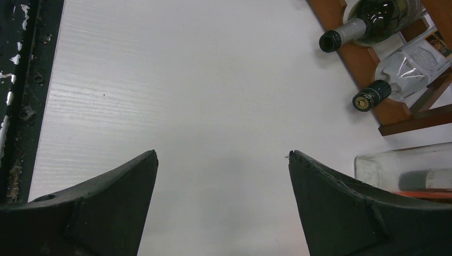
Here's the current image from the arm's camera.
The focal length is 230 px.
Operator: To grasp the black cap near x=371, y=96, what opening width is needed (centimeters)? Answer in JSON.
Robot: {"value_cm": 2.6}
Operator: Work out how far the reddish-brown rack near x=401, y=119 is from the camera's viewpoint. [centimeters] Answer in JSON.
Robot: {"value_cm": 33.6}
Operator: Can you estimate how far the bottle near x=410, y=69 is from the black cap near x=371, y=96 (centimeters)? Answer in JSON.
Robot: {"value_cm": 7.8}
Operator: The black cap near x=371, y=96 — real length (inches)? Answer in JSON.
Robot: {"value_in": 2.2}
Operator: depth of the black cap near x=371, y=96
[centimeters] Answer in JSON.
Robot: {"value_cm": 30.2}
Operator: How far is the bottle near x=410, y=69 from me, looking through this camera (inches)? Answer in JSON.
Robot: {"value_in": 12.5}
